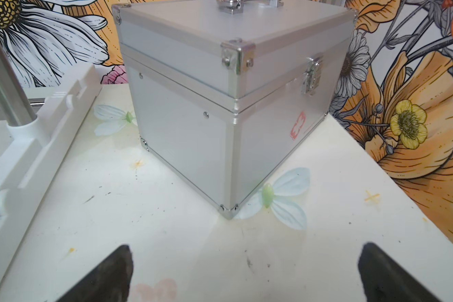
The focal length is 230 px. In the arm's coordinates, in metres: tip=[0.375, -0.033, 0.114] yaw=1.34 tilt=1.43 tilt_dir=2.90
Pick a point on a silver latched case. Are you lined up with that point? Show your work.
Silver latched case: at (235, 60)
Spot straight below the gripper: below the picture
Gap right in the picture ≈ -0.012 m
Gap up in the picture ≈ 0.093 m
Picture right, in the arm's axes = (cos(yaw), sin(yaw)) = (cos(1.34), sin(1.34)) = (0.229, 0.973)
Picture up, in the arm's axes = (-sin(yaw), cos(yaw)) = (-0.973, 0.229)
Move = gap right × picture right + gap up × picture up = -0.012 × (0.229, 0.973) + 0.093 × (-0.973, 0.229) = (-0.093, 0.010) m
Goal = tip + move = (0.375, -0.033) + (-0.093, 0.010) = (0.282, -0.023) m
Distance to move = √((-0.093)² + 0.010²) = 0.094 m
Lined up (within 0.02 m)? 0.094 ≥ 0.02, so no
